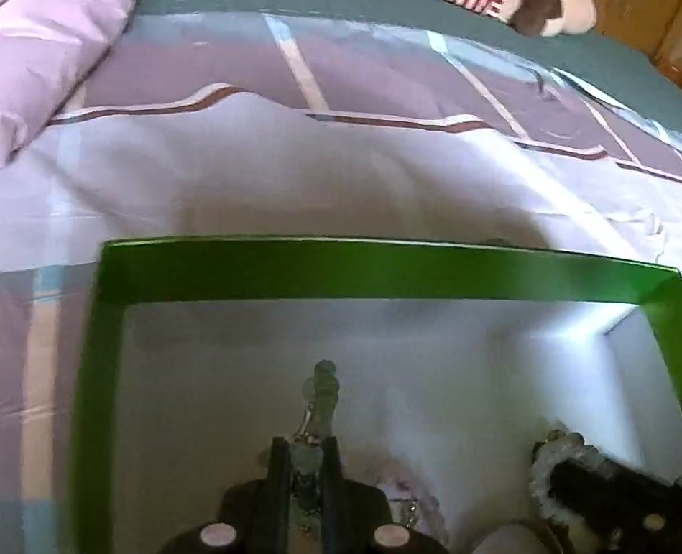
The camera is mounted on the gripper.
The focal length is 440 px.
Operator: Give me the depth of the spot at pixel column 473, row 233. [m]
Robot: 0.272 m, roughly.
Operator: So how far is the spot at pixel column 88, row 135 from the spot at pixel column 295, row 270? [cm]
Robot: Close to 22.0 cm.
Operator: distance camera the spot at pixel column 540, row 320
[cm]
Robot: Maybe 21.0 cm.
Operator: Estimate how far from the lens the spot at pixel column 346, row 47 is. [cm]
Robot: 41.2 cm from the camera.
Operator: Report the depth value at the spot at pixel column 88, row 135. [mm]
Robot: Looks like 265 mm.
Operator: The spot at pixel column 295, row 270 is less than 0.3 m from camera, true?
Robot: Yes
